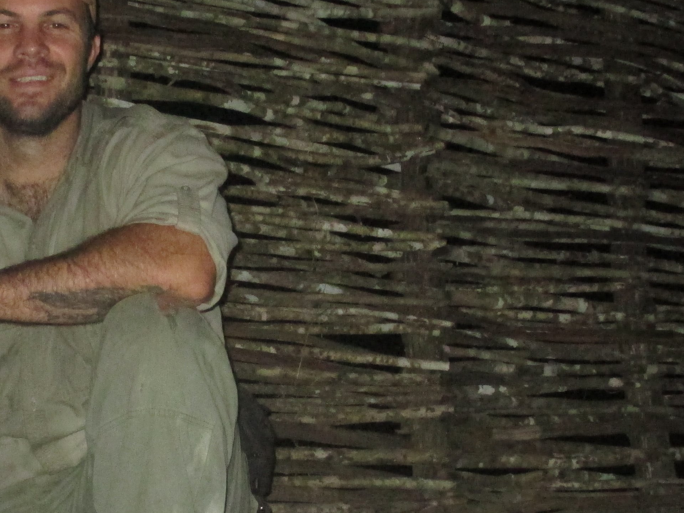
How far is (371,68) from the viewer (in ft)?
16.4

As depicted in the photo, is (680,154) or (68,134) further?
(680,154)

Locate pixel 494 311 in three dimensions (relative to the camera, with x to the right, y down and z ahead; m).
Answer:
(0.59, 0.22, 5.14)

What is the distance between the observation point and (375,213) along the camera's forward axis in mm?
4888

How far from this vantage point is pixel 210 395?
323 cm

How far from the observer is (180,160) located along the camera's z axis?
3.61m

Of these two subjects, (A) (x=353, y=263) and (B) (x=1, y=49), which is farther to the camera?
(A) (x=353, y=263)

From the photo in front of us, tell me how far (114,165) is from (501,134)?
207cm

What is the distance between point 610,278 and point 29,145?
2702mm

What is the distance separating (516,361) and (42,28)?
7.81 ft

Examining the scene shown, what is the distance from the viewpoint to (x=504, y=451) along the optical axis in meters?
5.03

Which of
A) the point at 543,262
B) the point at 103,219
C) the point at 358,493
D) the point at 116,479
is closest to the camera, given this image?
the point at 116,479

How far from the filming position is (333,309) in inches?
186

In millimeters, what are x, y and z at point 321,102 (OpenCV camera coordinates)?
(-83, -570, 4910)

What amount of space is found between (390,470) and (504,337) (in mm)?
687

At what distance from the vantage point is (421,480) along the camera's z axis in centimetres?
476

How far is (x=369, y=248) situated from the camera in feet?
15.9

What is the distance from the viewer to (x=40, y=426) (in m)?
3.56

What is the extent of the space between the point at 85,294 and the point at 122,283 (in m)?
0.10

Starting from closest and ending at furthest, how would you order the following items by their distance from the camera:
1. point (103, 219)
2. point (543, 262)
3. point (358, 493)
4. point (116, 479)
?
point (116, 479), point (103, 219), point (358, 493), point (543, 262)

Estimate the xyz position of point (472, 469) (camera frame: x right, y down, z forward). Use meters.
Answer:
(0.51, 0.83, 5.06)

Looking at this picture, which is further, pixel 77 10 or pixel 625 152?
pixel 625 152

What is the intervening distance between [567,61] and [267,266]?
1.75 metres
